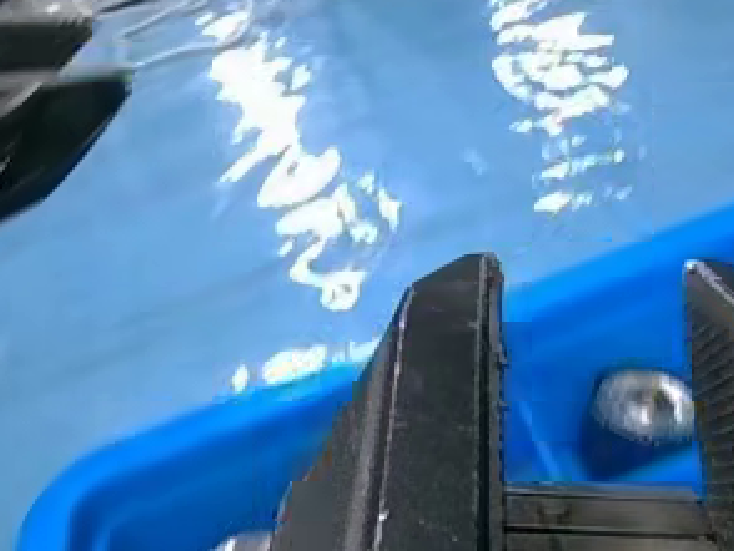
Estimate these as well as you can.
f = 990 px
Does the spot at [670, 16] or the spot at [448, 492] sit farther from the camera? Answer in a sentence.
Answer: Checking the spot at [670, 16] against the spot at [448, 492], the farther from the camera turns out to be the spot at [670, 16].
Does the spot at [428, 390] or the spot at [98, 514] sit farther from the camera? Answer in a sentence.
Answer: Checking the spot at [428, 390] against the spot at [98, 514], the farther from the camera turns out to be the spot at [98, 514].
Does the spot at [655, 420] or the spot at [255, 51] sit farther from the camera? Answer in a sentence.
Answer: Checking the spot at [655, 420] against the spot at [255, 51], the farther from the camera turns out to be the spot at [255, 51].
